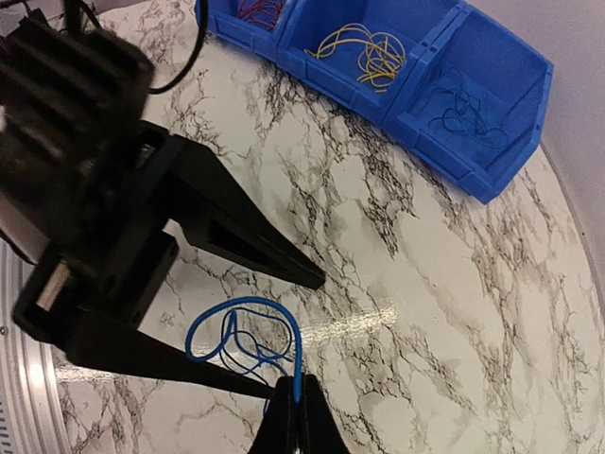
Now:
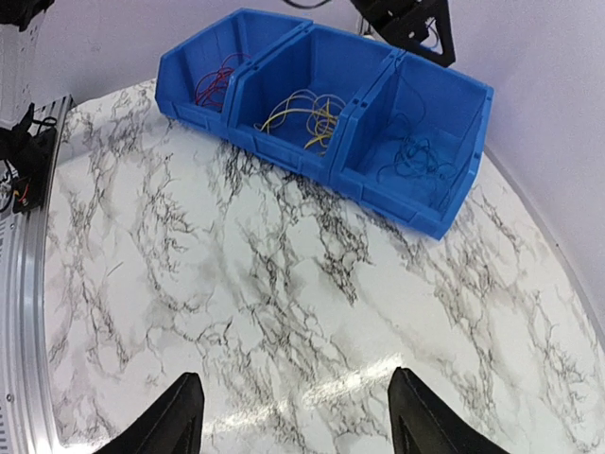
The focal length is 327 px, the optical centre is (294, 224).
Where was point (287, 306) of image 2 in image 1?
[325, 249]
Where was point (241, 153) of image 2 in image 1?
[285, 78]
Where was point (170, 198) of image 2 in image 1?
[202, 116]
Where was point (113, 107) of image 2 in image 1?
[142, 17]
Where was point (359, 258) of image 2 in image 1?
[403, 208]
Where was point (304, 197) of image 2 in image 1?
[351, 134]
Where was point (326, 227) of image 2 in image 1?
[372, 170]
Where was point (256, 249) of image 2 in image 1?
[296, 182]
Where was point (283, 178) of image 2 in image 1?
[329, 111]
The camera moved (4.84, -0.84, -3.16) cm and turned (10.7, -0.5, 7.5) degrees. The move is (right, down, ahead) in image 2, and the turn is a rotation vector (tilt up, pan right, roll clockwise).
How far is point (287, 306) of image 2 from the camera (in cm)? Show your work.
In image 1: (325, 249)
Lens distortion: small
Without the rotation = (325, 249) rotated by (-10.7, 0.5, -7.5) degrees = (336, 307)
Shift in x = 336 − 287 = 49 px
Pixels from centre = 336 − 294 = 42 px
Depth = (focal length × move right − pixels from centre × move ahead) / shift = (327 × 4.84 − 42 × (-3.16)) / 49 = (1582.68 − (-132.72)) / 49 = 1715.4 / 49 = 35.0 cm
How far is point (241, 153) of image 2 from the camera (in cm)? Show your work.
In image 1: (285, 78)
Lens distortion: too large to triangulate
Depth by eye ≈ 46.3 cm
